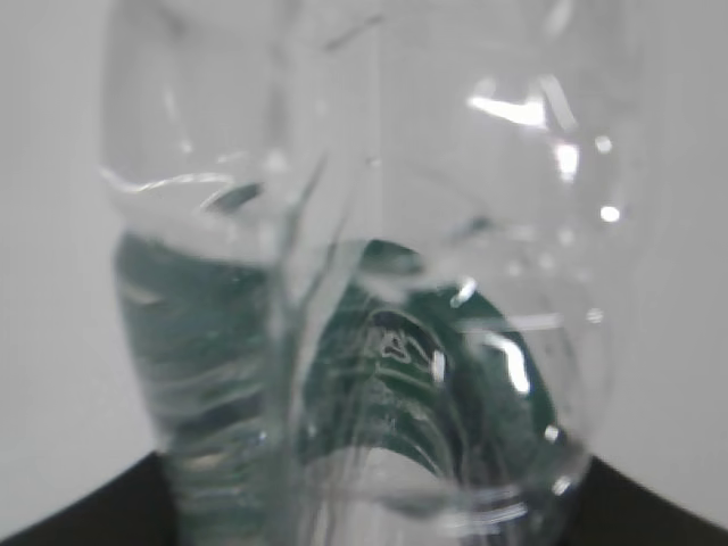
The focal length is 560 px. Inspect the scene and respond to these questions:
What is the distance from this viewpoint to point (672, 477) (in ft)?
1.001

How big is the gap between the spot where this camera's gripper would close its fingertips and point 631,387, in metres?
0.243

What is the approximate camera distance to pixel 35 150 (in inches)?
10.69

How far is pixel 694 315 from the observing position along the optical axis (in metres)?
0.306

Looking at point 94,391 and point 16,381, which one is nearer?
point 16,381

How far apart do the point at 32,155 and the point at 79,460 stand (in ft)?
0.560

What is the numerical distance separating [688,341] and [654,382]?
29 millimetres

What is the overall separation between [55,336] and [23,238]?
0.185 ft

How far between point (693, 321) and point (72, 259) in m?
0.337

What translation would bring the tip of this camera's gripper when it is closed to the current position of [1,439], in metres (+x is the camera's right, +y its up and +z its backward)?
(-0.166, -0.060, -0.136)

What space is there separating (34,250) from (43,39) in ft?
0.337

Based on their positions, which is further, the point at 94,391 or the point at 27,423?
the point at 94,391

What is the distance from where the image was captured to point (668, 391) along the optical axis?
30.6 cm

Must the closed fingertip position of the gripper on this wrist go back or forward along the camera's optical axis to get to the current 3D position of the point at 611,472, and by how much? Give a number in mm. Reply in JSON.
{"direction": "back", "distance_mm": 49}

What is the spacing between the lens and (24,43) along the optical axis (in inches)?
10.22

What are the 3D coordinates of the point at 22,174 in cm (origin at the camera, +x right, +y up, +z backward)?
(-16.1, 3.6, -26.3)

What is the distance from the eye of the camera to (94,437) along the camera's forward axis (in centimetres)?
33.2

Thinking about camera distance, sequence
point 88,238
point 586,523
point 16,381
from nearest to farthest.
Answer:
point 586,523 → point 16,381 → point 88,238

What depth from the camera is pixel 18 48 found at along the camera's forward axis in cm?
25.6

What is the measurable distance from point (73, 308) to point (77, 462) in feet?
0.290

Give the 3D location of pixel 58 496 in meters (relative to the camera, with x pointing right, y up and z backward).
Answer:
(-0.164, -0.130, -0.300)

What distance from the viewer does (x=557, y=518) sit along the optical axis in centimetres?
6.3

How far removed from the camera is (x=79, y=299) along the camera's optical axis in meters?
0.309

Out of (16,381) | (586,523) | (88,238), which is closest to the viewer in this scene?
(586,523)

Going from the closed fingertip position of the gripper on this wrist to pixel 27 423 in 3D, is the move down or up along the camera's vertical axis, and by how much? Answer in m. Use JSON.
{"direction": "down", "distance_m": 0.058}

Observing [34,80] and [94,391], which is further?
[94,391]

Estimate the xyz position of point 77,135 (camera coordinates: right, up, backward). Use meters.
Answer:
(-0.155, 0.063, -0.303)
